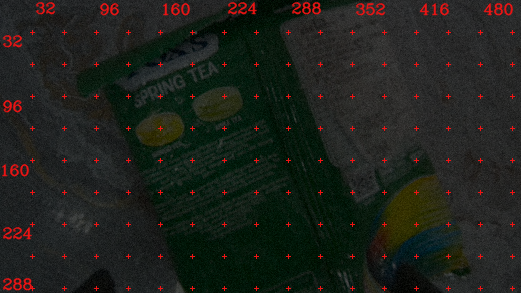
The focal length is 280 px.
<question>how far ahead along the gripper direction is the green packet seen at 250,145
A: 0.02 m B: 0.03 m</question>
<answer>B</answer>
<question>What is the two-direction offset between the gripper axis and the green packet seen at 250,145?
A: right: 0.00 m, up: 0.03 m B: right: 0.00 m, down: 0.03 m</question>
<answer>A</answer>
